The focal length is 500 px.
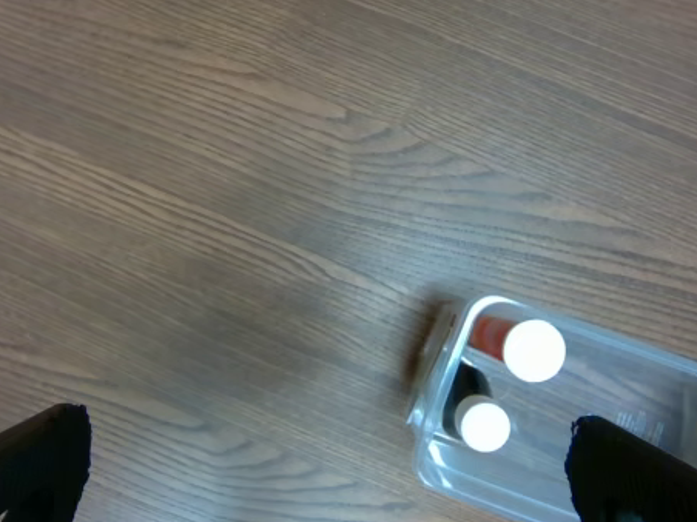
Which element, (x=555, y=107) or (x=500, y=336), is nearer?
(x=500, y=336)

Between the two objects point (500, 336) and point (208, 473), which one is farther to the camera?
point (208, 473)

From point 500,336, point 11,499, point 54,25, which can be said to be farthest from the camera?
point 54,25

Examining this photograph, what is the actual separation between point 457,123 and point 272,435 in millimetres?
301

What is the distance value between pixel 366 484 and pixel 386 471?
0.019 meters

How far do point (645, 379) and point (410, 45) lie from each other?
1.134 feet

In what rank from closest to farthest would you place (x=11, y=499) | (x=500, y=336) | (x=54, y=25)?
1. (x=11, y=499)
2. (x=500, y=336)
3. (x=54, y=25)

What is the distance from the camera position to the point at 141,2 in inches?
16.13

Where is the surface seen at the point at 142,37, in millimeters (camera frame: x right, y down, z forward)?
(-173, -187, 409)

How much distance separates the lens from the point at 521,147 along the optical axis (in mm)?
429

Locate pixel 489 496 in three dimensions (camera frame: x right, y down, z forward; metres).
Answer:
(0.117, 0.196, 0.420)

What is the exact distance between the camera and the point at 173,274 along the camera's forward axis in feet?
1.333

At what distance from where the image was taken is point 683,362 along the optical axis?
0.434 meters

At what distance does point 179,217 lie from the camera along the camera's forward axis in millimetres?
408

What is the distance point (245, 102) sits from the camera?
0.414m

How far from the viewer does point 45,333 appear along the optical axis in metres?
0.398

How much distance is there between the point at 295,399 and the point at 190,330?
0.338 feet

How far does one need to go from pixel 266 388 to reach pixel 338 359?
64 millimetres

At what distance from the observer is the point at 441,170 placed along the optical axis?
0.423m

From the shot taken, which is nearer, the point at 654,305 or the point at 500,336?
the point at 500,336

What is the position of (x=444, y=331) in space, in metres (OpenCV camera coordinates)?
(0.079, 0.059, 0.421)

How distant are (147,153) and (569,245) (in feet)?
1.189

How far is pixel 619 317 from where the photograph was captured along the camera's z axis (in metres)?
0.431
